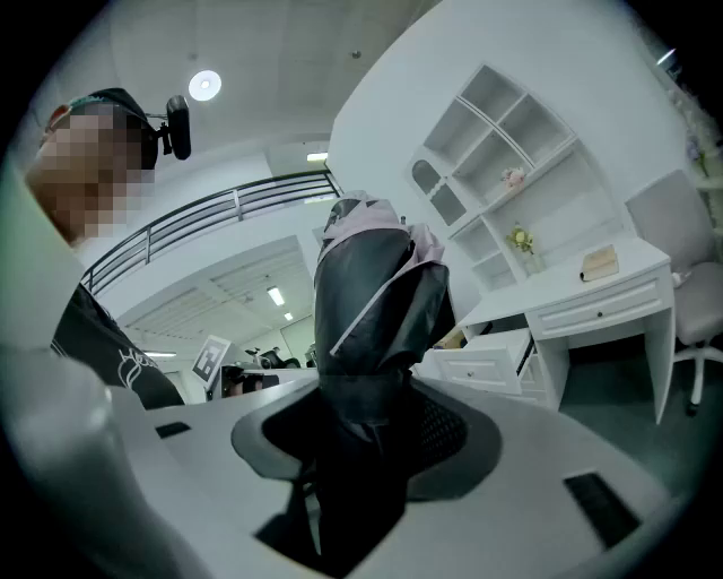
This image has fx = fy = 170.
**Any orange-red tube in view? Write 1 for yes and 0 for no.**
0

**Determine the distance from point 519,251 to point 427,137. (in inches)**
40.6

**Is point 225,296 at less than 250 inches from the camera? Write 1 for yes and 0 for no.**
1

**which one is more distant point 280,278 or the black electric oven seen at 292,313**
black electric oven not found

